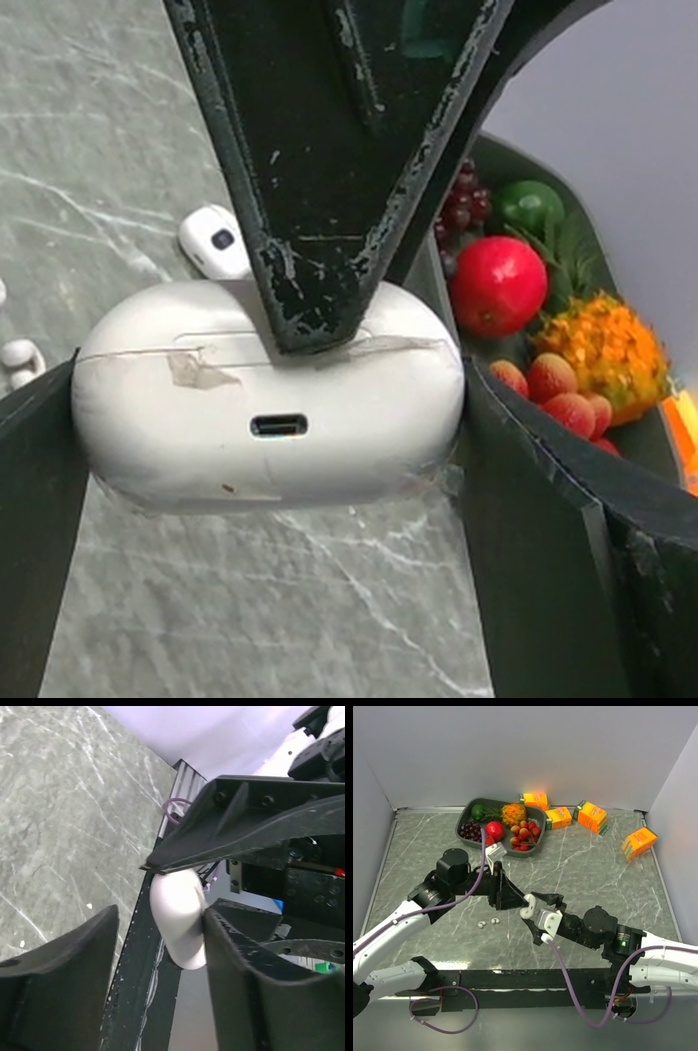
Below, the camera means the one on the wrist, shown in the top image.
The gap between the jaw tips and the white rounded plastic charging case @ (171,413) is about 30 mm.
